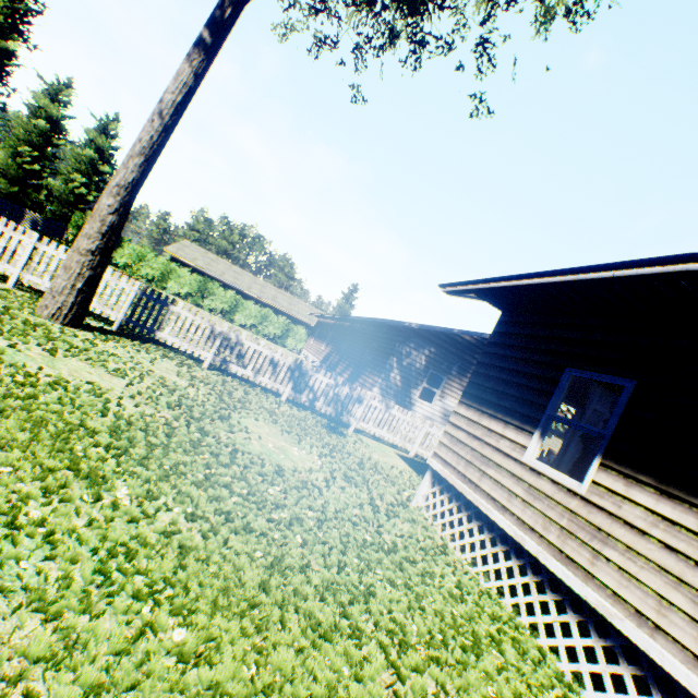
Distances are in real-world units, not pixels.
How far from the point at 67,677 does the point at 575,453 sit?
9.35 meters

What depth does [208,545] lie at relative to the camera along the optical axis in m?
3.11

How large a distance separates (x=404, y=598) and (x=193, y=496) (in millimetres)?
2508

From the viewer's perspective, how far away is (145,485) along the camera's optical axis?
349cm

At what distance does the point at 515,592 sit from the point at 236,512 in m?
4.53

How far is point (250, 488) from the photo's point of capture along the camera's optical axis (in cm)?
457

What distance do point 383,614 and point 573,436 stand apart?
682cm

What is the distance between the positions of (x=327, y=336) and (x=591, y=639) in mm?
25193

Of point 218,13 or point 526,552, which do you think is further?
point 218,13

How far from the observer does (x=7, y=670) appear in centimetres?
170

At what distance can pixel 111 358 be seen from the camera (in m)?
6.95

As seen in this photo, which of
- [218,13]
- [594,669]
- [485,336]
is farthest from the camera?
[485,336]

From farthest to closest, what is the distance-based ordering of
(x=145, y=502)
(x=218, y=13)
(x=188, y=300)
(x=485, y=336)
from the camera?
(x=188, y=300)
(x=485, y=336)
(x=218, y=13)
(x=145, y=502)

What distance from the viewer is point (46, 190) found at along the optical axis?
85.1ft

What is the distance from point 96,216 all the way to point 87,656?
321 inches

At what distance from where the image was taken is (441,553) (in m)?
5.53

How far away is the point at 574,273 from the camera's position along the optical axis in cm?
445

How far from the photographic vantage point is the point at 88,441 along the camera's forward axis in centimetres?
372

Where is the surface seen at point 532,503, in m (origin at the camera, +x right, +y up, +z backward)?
(2.60, -2.18, -4.94)

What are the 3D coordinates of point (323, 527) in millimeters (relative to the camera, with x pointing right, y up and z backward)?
(-327, -2275, -4453)

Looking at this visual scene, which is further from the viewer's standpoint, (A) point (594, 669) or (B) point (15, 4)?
(B) point (15, 4)

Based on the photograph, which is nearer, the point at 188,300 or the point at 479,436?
the point at 479,436

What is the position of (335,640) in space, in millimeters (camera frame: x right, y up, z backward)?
(-109, -2343, -2803)
